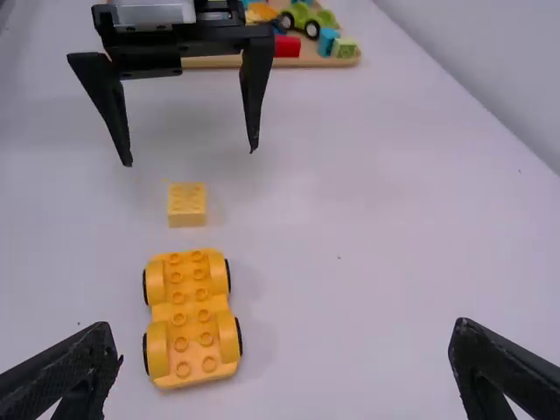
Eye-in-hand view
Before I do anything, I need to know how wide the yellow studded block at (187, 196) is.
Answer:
3.1 cm.
